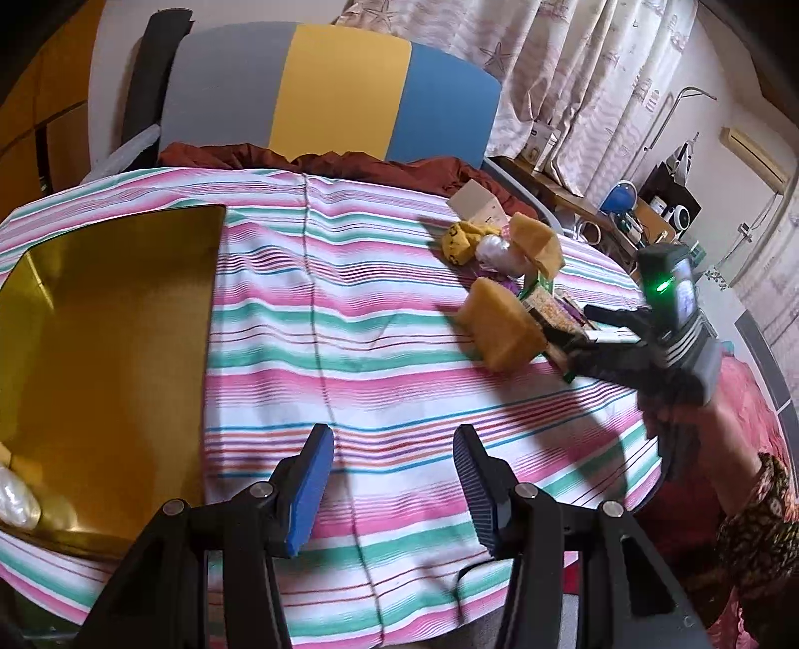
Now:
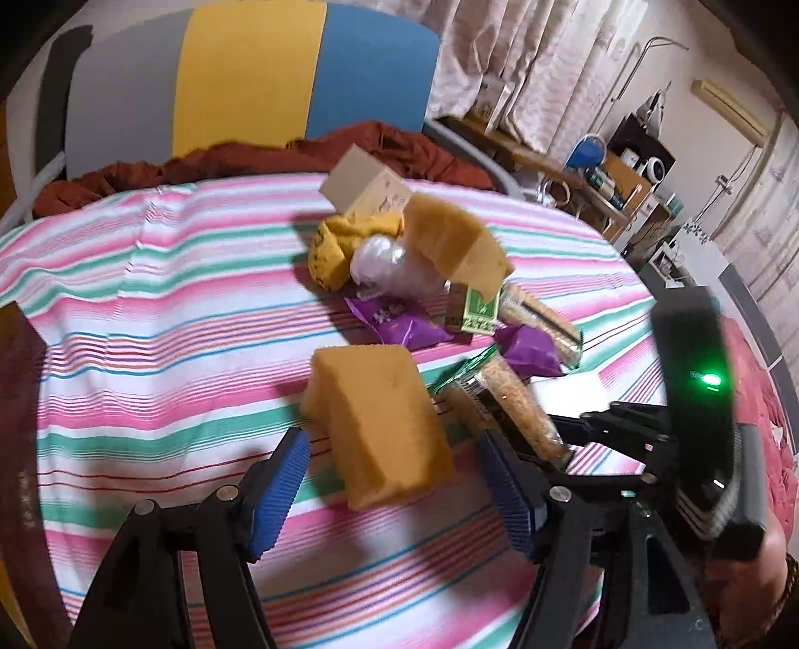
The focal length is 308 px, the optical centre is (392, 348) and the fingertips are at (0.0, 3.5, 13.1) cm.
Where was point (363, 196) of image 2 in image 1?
[480, 212]
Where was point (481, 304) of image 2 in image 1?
[546, 281]
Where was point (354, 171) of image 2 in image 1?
[474, 195]
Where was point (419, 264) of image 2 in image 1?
[515, 253]
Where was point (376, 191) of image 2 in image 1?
[487, 210]
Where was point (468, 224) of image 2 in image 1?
[546, 231]
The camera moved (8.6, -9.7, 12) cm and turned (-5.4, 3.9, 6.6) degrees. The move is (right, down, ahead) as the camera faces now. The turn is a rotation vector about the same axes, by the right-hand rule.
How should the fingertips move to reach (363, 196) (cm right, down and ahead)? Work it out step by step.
Same point in image 1: (480, 212)
Lens distortion: too large to triangulate
Estimated depth ≈ 21.2 cm
Right of the camera ≈ -2.2 cm
Down from the camera ≈ -11.5 cm
Offset = (right, down, depth) - fingertips = (-2.2, -11.5, 21.2) - (0.0, 3.5, 13.1) = (-2.2, -15.0, 8.1) cm
Between the fingers? no
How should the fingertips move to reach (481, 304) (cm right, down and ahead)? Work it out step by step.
Same point in image 1: (546, 281)
Lens distortion: too large to triangulate
Estimated depth ≈ 22.4 cm
Right of the camera ≈ 6.7 cm
Down from the camera ≈ -3.3 cm
Offset = (right, down, depth) - fingertips = (6.7, -3.3, 22.4) - (0.0, 3.5, 13.1) = (6.7, -6.8, 9.3) cm
Between the fingers? no
